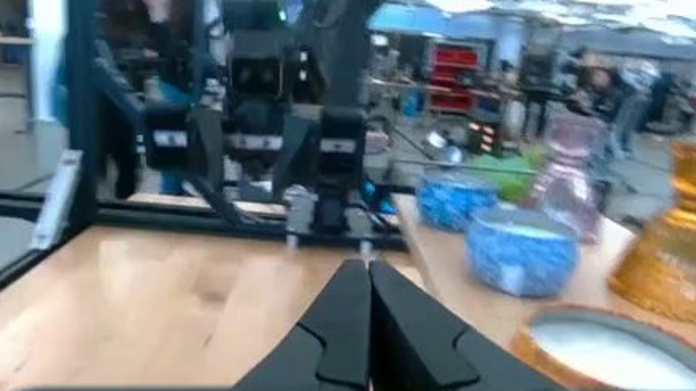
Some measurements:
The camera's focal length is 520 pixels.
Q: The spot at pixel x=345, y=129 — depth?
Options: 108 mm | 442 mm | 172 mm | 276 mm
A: 442 mm
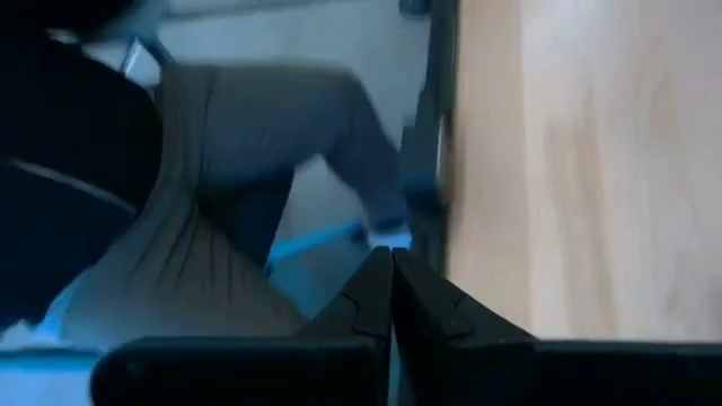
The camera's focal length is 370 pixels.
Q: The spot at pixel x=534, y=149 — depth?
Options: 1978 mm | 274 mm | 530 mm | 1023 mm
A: 274 mm
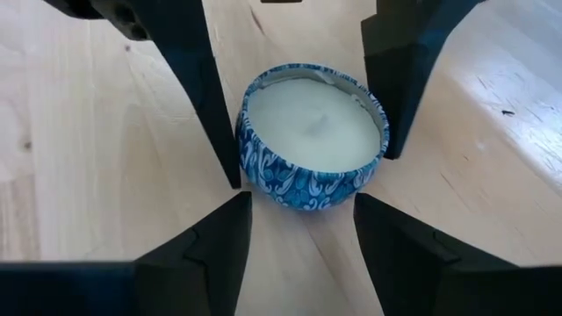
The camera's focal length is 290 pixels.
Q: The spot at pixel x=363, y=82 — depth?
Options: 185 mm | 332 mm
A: 185 mm
